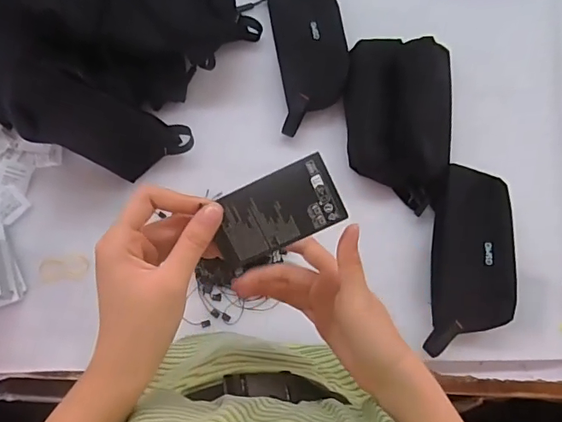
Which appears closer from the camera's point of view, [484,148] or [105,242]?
[105,242]

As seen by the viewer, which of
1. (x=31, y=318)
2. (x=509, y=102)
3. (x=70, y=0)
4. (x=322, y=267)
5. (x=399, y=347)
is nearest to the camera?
(x=399, y=347)

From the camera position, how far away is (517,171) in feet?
1.980

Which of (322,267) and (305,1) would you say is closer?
(322,267)

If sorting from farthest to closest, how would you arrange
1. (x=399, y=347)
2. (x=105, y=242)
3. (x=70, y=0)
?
(x=70, y=0), (x=399, y=347), (x=105, y=242)

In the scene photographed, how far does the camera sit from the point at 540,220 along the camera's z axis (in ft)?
1.980

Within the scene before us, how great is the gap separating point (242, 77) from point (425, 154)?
252 millimetres

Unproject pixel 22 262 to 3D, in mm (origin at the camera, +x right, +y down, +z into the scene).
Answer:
(-300, 60, 556)

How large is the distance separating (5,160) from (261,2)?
0.380m

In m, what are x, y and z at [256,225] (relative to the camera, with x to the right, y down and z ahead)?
(-0.016, 0.010, 0.321)

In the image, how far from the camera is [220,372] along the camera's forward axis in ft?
1.295

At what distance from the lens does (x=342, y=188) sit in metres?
0.614

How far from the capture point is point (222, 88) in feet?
2.024

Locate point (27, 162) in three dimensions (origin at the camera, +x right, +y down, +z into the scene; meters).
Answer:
(-0.306, -0.058, 0.576)

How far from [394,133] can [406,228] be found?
0.118 meters

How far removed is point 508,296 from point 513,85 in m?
0.280

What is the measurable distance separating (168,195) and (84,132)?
261 mm

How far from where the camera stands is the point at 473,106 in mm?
628

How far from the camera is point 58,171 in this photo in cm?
56.8

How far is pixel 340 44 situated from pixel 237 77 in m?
0.138

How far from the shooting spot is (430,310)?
570 mm

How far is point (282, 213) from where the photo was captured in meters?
0.319

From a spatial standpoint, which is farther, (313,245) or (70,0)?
(70,0)
